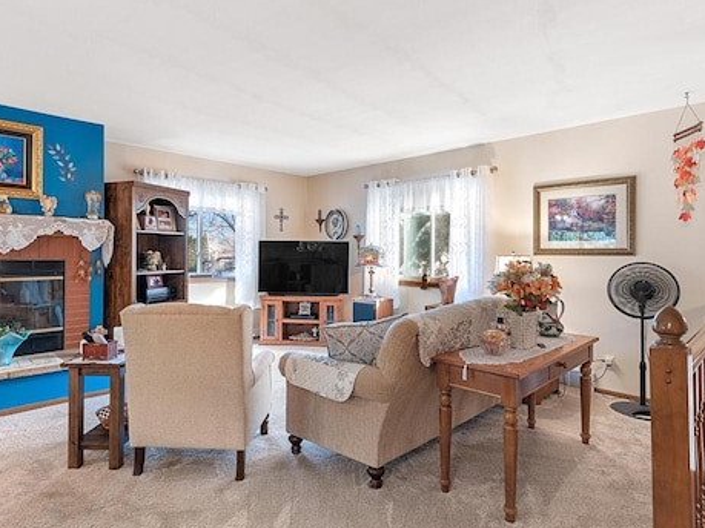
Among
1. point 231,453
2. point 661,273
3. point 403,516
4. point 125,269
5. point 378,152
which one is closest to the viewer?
point 403,516

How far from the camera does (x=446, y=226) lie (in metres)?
5.20

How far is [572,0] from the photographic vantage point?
206 cm

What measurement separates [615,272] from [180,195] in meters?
4.16

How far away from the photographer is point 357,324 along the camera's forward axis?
255 cm

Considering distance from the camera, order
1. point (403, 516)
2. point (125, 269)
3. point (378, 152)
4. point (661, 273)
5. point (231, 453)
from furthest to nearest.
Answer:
point (378, 152) → point (125, 269) → point (661, 273) → point (231, 453) → point (403, 516)

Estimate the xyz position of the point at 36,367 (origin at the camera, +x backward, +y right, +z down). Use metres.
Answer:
(-3.45, -2.48, 0.81)

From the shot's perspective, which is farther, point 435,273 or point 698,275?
point 435,273

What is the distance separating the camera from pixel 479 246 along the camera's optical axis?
4690mm

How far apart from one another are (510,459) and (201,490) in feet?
5.07

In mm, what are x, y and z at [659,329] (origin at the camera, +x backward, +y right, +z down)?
(-1218, 789, 166)

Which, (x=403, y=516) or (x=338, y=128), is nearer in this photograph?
(x=403, y=516)

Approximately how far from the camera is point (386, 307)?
5480 millimetres

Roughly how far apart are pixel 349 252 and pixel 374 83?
317 centimetres

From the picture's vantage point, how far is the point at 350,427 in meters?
2.46

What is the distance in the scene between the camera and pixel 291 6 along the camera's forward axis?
2060 mm

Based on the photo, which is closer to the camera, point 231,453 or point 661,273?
point 231,453

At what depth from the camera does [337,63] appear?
270 centimetres

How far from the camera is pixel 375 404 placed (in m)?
2.36

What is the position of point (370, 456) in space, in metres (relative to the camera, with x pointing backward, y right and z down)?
(-2.37, 0.09, 0.99)

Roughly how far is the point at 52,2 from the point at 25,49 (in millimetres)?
691

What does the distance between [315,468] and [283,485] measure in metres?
0.24

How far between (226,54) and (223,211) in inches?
126
